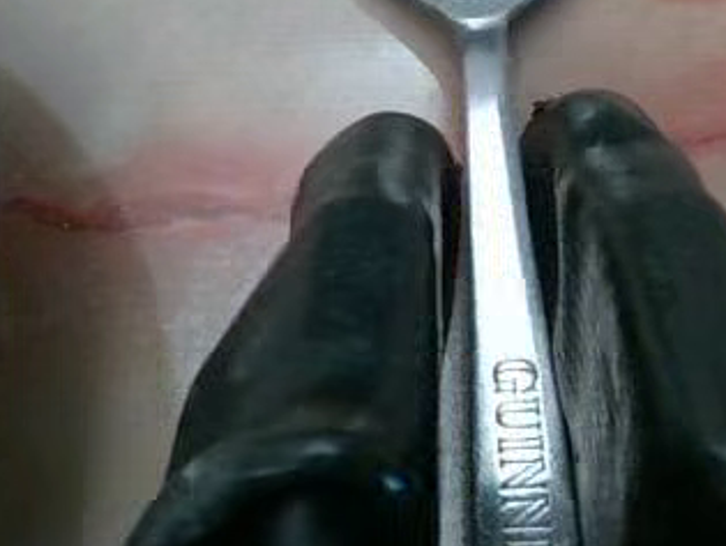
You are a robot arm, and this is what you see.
Not the pixel distance, the real one: how far is the surface at [286, 127] from the surface at [146, 180]? I need it in cm.
1.7 cm
What distance separates the surface at [443, 40] from the surface at [93, 42]? I need it in cm.
4.4 cm
Depth to the surface at [146, 180], please. I need it in cm.
10.7 cm
distance camera the surface at [93, 42]
I need it in cm.
11.7 cm
From this vantage point, how far off is the surface at [443, 40]? I need it in cm.
12.2 cm
The surface at [91, 40] is how far from the surface at [63, 153]? I need it in cm.
1.7 cm
camera to the surface at [63, 153] distance pls
I need it in cm.
11.0 cm
Tell me how far into the scene the surface at [91, 40] sits, measured from the camera. I need it in cm.
11.8 cm
